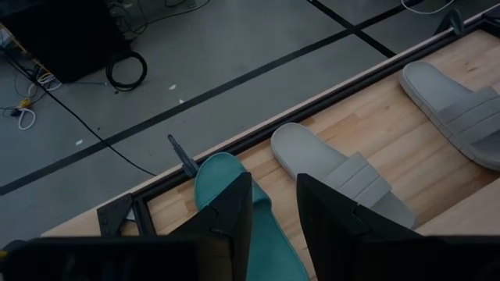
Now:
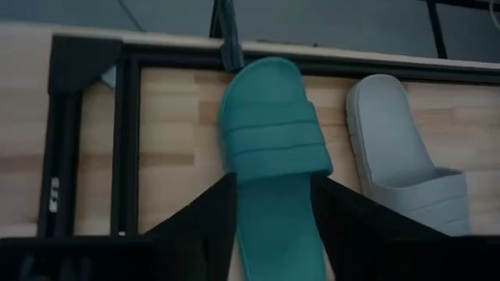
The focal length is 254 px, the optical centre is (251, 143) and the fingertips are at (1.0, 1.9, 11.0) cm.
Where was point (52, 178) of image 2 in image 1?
out of view
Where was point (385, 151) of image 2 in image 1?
[309, 167]
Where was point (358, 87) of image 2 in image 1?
[272, 142]
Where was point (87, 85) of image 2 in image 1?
[120, 226]
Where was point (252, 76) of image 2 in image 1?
[203, 172]
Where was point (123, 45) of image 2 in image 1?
[132, 195]
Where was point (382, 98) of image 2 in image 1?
[290, 139]
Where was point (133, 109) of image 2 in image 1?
[148, 226]
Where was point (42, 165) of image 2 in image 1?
out of view
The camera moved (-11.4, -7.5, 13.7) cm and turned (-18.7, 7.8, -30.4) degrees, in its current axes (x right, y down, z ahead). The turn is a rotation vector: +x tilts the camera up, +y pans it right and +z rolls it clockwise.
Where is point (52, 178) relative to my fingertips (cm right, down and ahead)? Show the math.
Match in image 1: out of view, so can't triangulate
Estimated depth ≈ 21.6 cm
Right of the camera ≈ -17.2 cm
Down from the camera ≈ 3.0 cm
From the fingertips = (right, down, depth) - fingertips = (-17.2, 3.0, 21.6) - (1.0, 1.9, 11.0) = (-18.2, 1.1, 10.6) cm
Between the fingers? no
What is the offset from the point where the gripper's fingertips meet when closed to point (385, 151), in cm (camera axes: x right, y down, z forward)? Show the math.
Match in image 1: (309, 167)
Lens distortion: small
Without the rotation = (309, 167) rotated by (18.7, -7.8, 30.4) degrees = (277, 104)
Disparity in x = 277 - 385 = -108 px
Pixels from centre = 277 - 251 = 26 px
Depth = (focal length × move right - pixels from centre × move ahead) / disparity = (254 × (-11.4) - 26 × 13.7) / (-108) = (-2895.6 - 356.2) / (-108) = -3251.8 / (-108) = 30.1 cm
Right of the camera ≈ 16.0 cm
Down from the camera ≈ 0.9 cm
From the fingertips = (right, down, depth) - fingertips = (16.0, 0.9, 30.1) - (1.0, 1.9, 11.0) = (15.0, -1.0, 19.1) cm
Between the fingers? no
